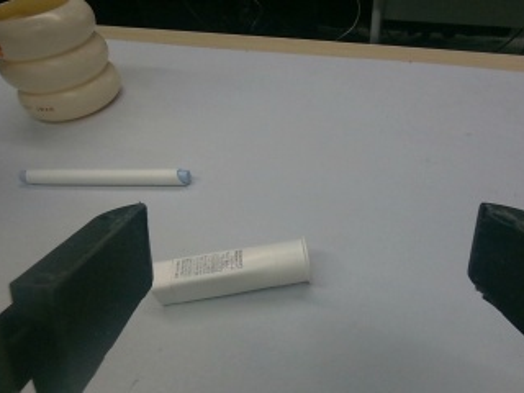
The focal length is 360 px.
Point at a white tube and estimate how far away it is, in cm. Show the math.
Pixel: (231, 269)
Edges: (226, 251), (233, 293)
Span in pixels = sqrt((233 - 226)**2 + (293 - 251)**2) = 43 px
Actual span ~ 2.3 cm
Distance from the camera = focal length * actual span / span in pixels = 360 * 2.3 / 43 = 19.3 cm
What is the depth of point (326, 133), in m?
0.307
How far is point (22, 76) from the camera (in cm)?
32.6
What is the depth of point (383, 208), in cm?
24.1
